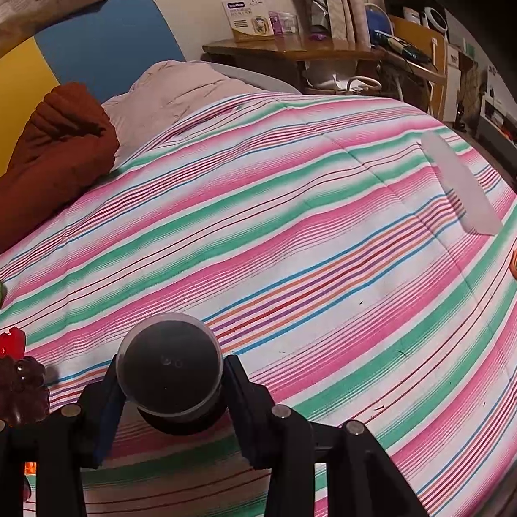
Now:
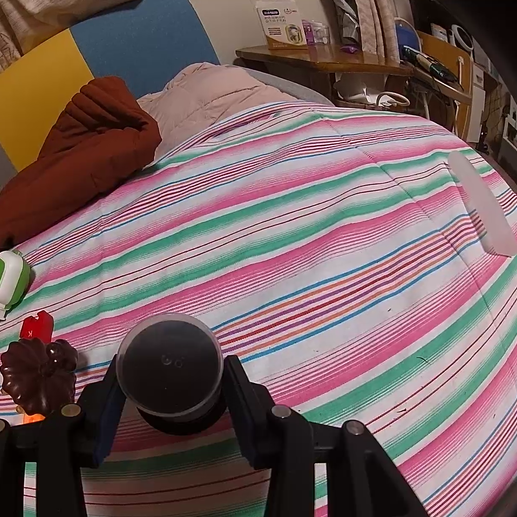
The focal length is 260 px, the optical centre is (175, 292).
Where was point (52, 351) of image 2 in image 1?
[19, 368]
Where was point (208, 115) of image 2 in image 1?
[171, 113]
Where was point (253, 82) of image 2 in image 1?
[217, 76]
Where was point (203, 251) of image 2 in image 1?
[164, 255]
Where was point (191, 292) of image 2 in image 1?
[152, 298]
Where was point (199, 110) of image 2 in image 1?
[163, 109]
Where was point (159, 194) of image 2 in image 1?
[121, 200]
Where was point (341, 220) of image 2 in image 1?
[306, 212]
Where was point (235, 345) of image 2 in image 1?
hidden
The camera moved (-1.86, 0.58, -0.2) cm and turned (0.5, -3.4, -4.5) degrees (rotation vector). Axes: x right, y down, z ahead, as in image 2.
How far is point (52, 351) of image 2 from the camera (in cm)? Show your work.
Same point in image 1: (19, 368)
Lens distortion: too large to triangulate
Depth by eye ≈ 15.7 cm
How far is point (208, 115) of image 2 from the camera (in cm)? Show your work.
Same point in image 1: (171, 113)
Lens distortion: too large to triangulate
Depth by eye ≈ 37.7 cm
